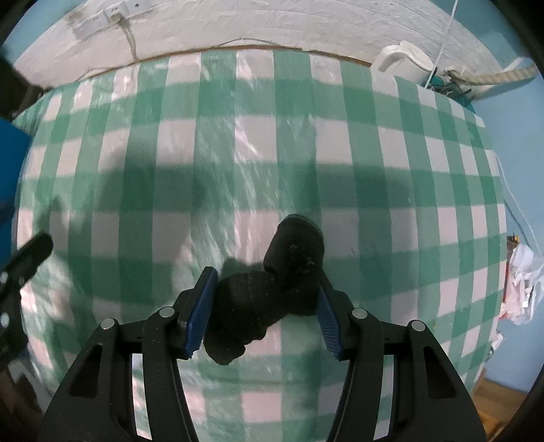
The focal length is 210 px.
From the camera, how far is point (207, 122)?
141mm

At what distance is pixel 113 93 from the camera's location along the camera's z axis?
0.429 feet

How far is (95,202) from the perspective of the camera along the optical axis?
0.132 metres

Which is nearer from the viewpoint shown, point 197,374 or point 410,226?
point 197,374

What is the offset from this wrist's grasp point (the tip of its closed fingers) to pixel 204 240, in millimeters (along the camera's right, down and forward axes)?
(-41, -23, 9)

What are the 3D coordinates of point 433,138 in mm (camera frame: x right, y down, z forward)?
(172, -82, 147)

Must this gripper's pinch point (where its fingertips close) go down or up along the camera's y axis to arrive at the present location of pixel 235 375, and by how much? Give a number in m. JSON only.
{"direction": "down", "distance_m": 0.079}

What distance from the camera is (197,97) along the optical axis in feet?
0.454

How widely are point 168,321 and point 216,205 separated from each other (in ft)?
0.287

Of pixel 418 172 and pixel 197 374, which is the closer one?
pixel 197 374

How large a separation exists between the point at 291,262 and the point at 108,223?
140 millimetres

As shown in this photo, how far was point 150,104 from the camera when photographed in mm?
136

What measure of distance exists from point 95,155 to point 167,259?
11.6 cm

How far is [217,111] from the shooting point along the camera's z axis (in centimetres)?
14.1

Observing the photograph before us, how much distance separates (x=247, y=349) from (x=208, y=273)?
6.8 cm

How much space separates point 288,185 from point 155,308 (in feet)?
0.430

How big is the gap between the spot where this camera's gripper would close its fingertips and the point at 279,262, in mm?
29

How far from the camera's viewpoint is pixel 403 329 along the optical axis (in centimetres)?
6.5

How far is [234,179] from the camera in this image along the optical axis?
0.142 m

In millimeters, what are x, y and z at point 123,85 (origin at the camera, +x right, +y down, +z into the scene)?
(-128, -124, 131)

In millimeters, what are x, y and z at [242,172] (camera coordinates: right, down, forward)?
(-14, -33, 142)

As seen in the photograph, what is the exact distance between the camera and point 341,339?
0.210 ft

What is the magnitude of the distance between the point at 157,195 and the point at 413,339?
0.556ft

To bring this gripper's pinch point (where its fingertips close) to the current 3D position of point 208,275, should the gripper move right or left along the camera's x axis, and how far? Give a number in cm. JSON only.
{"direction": "left", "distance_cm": 3.0}
